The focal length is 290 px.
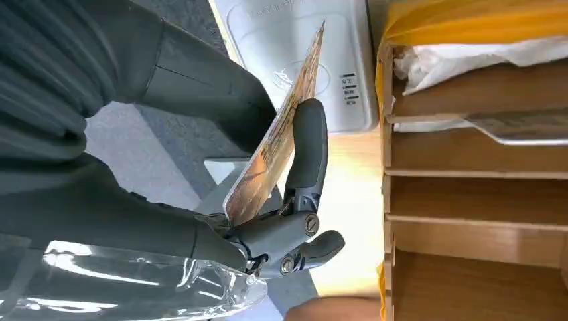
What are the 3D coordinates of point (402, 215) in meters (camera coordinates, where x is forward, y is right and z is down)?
(0.152, 0.062, 0.028)

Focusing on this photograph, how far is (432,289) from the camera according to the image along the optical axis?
0.191m

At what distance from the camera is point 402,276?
20.3cm

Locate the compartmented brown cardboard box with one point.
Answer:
(469, 200)

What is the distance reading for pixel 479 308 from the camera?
175 mm

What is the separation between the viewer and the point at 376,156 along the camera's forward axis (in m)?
0.241

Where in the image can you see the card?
(278, 133)

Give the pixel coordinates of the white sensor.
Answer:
(295, 60)

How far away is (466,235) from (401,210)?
76 millimetres

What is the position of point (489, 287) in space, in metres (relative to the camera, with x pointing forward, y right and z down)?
(0.183, 0.131, 0.080)

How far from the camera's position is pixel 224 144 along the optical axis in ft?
4.614

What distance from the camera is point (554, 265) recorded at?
7.26 inches

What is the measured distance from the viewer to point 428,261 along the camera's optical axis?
208mm

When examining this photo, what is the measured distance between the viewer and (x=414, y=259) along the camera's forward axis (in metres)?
0.212
